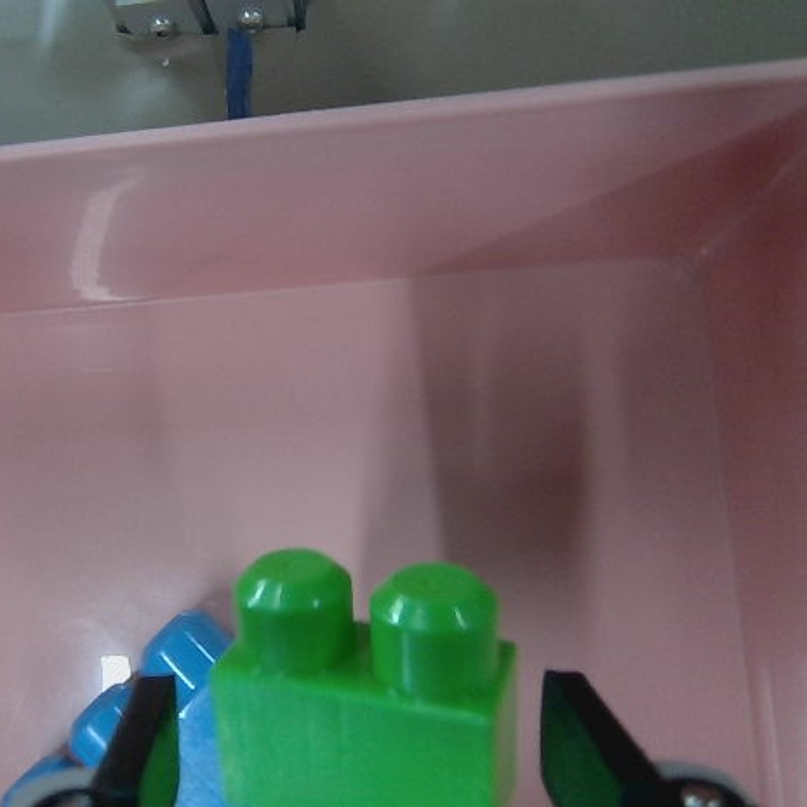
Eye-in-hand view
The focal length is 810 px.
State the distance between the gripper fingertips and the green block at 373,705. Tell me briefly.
Distance from the claw tips to the green block at 373,705 is estimated at 1.8 cm.

